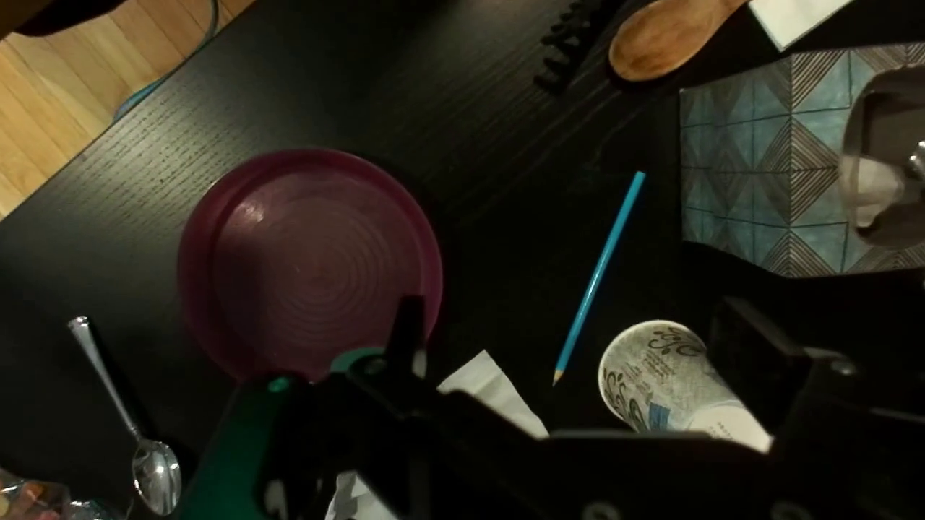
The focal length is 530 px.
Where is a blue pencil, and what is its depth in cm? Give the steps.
Position in the image: (640, 175)
Endpoints: (552, 383), (641, 172)
Apparent span = sqrt((641 - 552)**2 + (383 - 172)**2) = 229 px
Real span ~ 17.3 cm
Distance from the camera = focal length * real span / apparent span = 530 * 17.3 / 229 = 40.0 cm
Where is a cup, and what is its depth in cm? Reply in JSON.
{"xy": [666, 392], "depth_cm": 33.1}
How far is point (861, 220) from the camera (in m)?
0.305
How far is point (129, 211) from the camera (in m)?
0.386
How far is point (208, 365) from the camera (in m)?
0.408
